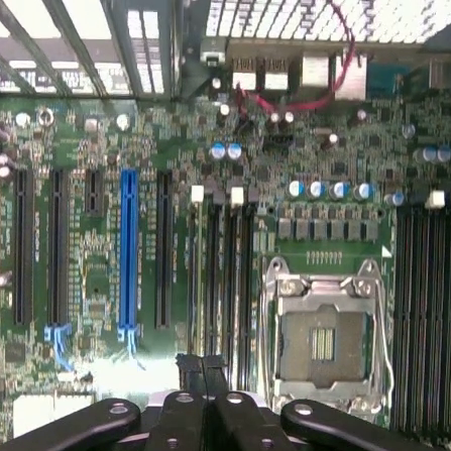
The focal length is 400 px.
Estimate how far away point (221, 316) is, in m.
0.24
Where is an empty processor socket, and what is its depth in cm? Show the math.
Location: (322, 344)
Endpoints: (276, 342), (386, 333)
Size in pixels = √((386 − 276)² + (342 − 333)²) = 110 px
True size ≈ 6.7 cm
Depth = focal length × true size ÷ size in pixels = 400 × 6.7 ÷ 110 = 24.4 cm
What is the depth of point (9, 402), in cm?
23.6
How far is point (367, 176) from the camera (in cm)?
23.9
